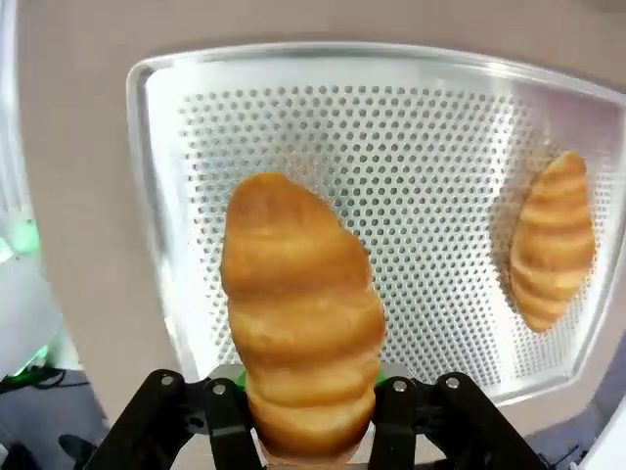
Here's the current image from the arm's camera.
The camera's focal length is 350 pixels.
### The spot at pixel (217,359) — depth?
10.4 in or so.

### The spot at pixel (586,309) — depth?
11.1 in or so.

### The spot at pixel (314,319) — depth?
3.5 in or so.

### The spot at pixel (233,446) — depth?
3.1 in or so.

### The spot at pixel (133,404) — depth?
3.5 in or so.

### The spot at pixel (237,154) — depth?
8.3 in or so.

